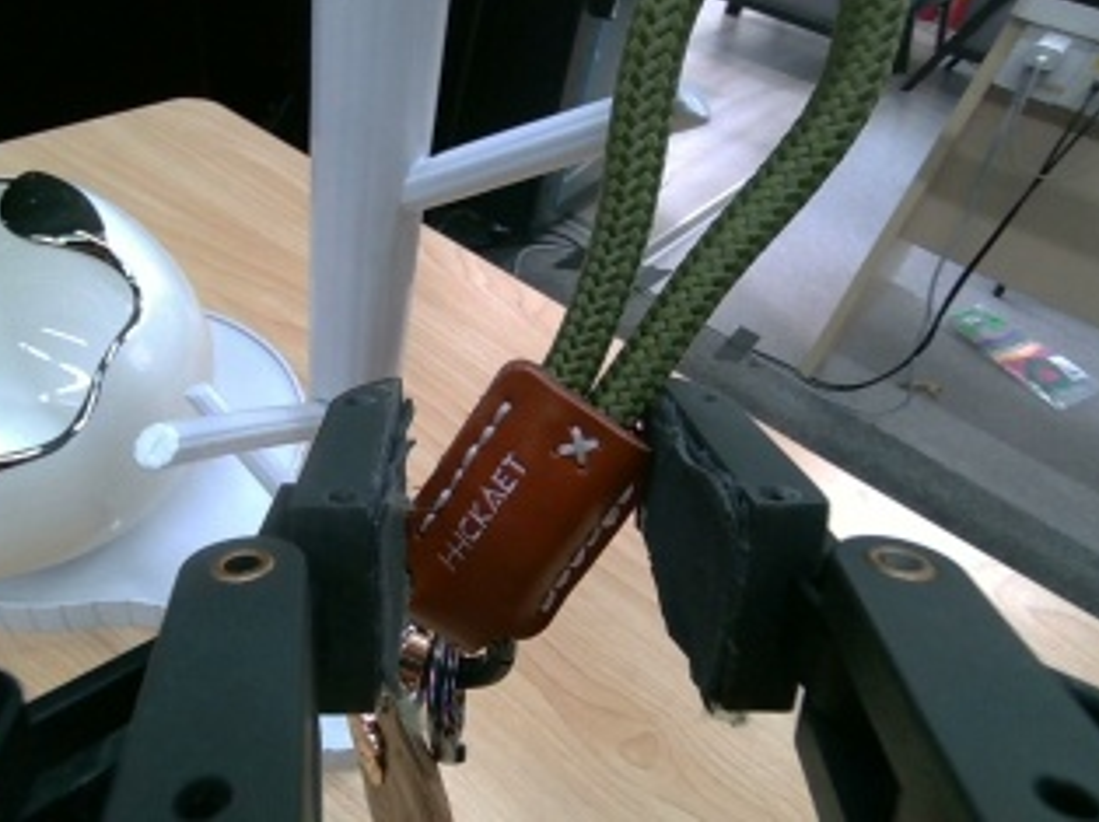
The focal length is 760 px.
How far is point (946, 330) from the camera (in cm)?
167.7
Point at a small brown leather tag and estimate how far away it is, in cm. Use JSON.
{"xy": [523, 501], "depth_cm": 8.9}
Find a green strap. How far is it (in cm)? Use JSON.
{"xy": [796, 166], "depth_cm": 8.2}
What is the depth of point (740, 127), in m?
2.308
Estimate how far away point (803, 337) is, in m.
1.595
